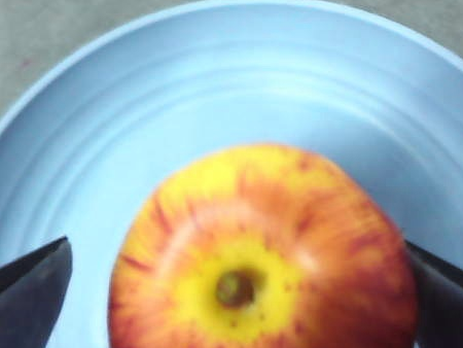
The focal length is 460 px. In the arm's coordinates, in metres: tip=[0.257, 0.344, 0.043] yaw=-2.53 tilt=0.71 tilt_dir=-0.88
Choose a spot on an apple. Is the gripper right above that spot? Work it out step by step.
Apple: at (259, 275)
Spot straight below the gripper: (237, 249)
Error right in the picture ~ 0.007 m
Error up in the picture ~ -0.011 m
Picture right, in the arm's axes = (cos(yaw), sin(yaw)) = (cos(-2.53), sin(-2.53)) = (-0.819, -0.574)
Picture up, in the arm's axes = (-sin(yaw), cos(yaw)) = (0.574, -0.819)
Move = error right * picture right + error up * picture up = 0.007 * (-0.819, -0.574) + (-0.011) * (0.574, -0.819) = (-0.012, 0.005) m
Goal = tip + move = (0.257, 0.344) + (-0.012, 0.005) = (0.245, 0.349) m
Distance to move = sqrt((-0.012)**2 + 0.005**2) = 0.013 m
Lined up (within 0.02 m)? 0.013 < 0.02, so yes
